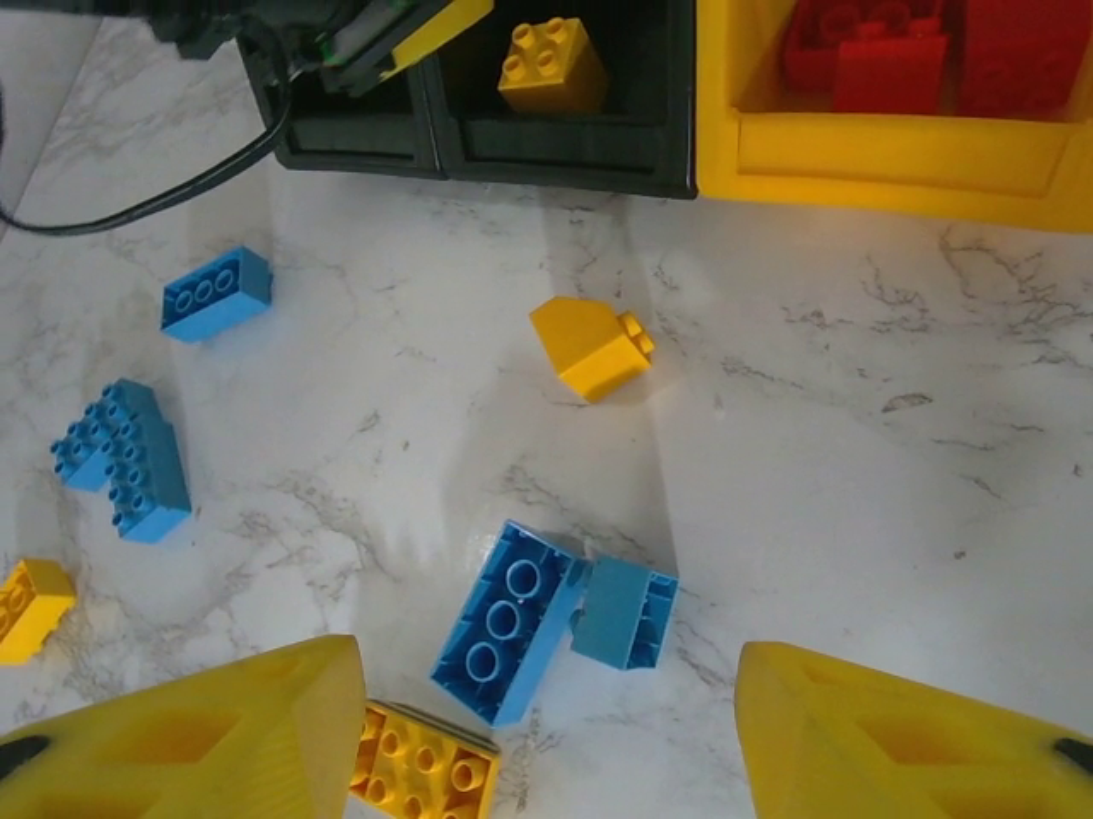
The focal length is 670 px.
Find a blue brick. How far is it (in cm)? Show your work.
Position in the image: (620, 623)
Opposite edges: (607, 665), (639, 568)
Size in the image = √((639 - 607)² + (665 - 568)²) = 102 px
Real size ≈ 3.1 cm
Distance = focal length · real size / size in the image = 670 · 3.1 / 102 = 20.4 cm
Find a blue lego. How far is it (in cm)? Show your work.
Position in the image: (226, 290)
Opposite edges: (161, 324), (269, 270)
Size in the image = √((269 - 161)² + (324 - 270)²) = 121 px
Real size ≈ 7.1 cm
Distance = focal length · real size / size in the image = 670 · 7.1 / 121 = 39.3 cm
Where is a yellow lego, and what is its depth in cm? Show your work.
Position in the image: (552, 69)
Opposite edges: (502, 65), (602, 65)
Size in the image = 602 - 502 = 100 px
Real size ≈ 4.5 cm
Distance = focal length · real size / size in the image = 670 · 4.5 / 100 = 30.1 cm
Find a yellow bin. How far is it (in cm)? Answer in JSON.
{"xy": [772, 145], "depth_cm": 22.1}
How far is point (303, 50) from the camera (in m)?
0.192
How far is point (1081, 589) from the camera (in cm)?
18.5
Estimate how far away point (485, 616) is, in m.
0.246
